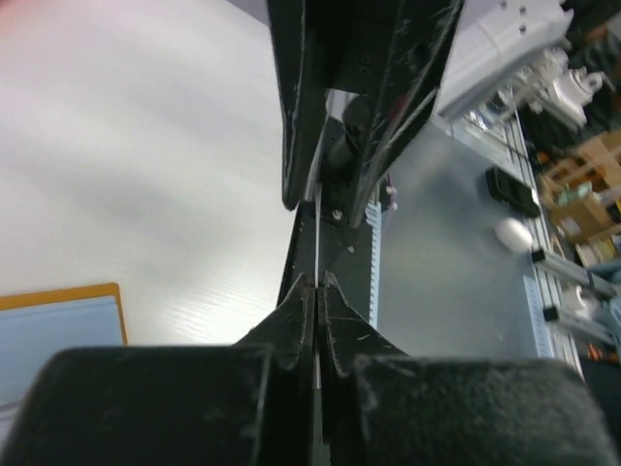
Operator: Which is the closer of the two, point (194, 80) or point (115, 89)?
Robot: Point (115, 89)
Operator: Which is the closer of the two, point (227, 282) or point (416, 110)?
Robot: Point (416, 110)
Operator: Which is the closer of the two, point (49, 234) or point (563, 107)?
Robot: Point (49, 234)
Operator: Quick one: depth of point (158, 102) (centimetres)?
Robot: 47 cm
